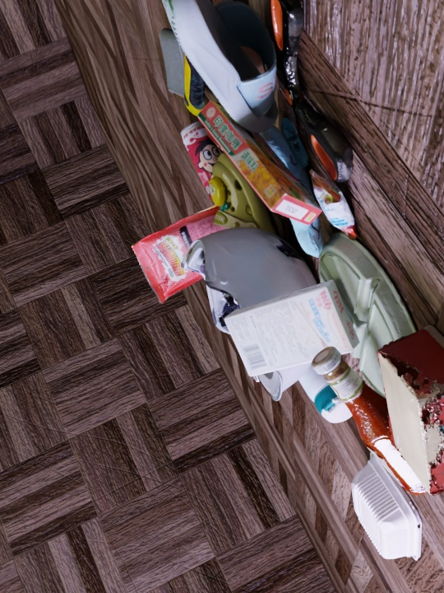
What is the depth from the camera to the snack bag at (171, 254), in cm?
128.6
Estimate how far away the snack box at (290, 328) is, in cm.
92.1
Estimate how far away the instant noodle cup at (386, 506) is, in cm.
119.4
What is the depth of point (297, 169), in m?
0.871
